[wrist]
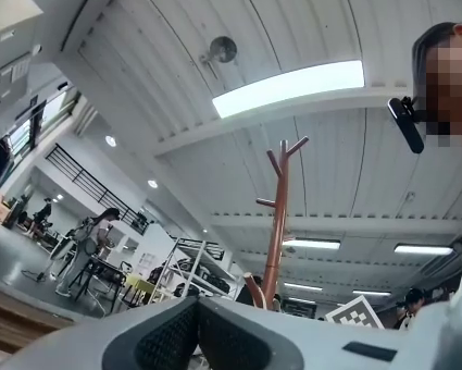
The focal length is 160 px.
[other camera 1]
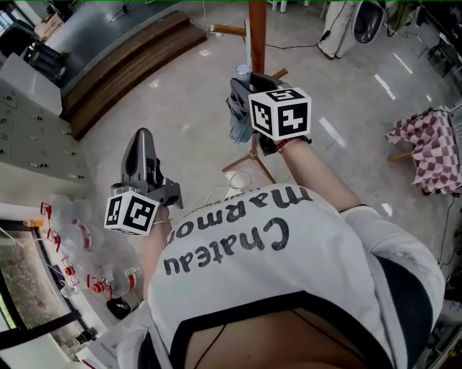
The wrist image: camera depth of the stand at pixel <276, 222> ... 0.4 meters
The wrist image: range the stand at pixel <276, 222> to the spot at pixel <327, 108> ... 1.4 meters
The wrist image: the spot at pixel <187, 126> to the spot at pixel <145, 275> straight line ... 5.9 meters
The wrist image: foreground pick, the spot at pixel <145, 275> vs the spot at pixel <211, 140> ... The spot at pixel <211, 140>
